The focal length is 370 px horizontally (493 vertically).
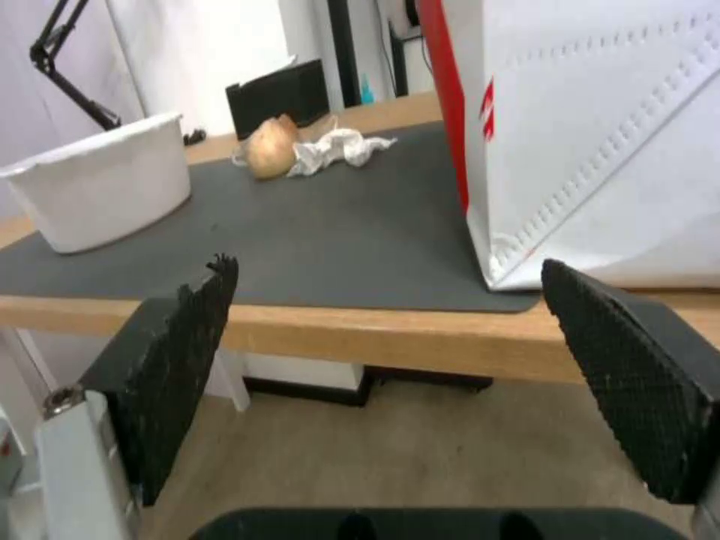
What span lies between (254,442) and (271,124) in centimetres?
93.3

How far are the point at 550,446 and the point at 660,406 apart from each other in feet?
3.534

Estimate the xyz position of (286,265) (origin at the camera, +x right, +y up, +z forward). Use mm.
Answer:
(-65, 2, 315)

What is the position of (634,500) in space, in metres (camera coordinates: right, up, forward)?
(0.651, -0.416, 0.861)

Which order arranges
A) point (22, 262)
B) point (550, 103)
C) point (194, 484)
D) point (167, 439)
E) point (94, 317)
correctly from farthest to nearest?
1. point (194, 484)
2. point (22, 262)
3. point (94, 317)
4. point (550, 103)
5. point (167, 439)

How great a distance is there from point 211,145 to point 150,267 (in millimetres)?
660

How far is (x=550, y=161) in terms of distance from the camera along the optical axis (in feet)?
0.592

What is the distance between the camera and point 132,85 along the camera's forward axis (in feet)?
3.752

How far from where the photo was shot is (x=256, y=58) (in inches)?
39.03

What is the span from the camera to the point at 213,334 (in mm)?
105

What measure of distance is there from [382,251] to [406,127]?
0.328 m

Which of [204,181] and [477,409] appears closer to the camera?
[204,181]

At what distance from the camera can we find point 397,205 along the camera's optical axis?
35.4 cm

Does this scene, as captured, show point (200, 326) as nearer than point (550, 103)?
Yes

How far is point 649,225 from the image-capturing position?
16.8cm

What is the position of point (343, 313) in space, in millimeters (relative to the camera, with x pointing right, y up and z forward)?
(-12, -22, 243)

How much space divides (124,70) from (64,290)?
958mm

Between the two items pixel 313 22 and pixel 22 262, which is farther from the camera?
pixel 313 22

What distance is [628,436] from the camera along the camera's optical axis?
0.085m

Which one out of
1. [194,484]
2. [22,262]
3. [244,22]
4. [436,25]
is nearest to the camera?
[436,25]

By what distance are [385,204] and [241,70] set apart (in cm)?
83.6

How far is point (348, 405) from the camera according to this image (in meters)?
1.230

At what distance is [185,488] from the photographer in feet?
3.839
